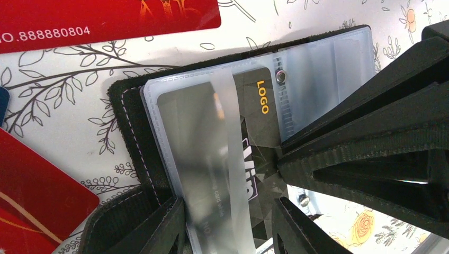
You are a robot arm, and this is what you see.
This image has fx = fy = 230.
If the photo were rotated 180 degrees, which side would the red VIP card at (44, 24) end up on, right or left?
Right.

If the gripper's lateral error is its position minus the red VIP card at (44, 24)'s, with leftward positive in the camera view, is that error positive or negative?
Negative.

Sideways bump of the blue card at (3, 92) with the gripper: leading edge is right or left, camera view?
Left.

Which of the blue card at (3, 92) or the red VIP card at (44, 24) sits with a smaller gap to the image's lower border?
The blue card.

